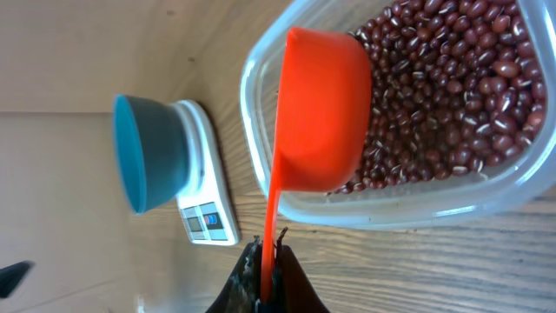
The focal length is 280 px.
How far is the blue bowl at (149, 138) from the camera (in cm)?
35.8
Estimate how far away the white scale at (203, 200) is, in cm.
40.3
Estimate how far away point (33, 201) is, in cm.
91.6
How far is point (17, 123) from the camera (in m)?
0.912
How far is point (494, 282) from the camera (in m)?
0.154
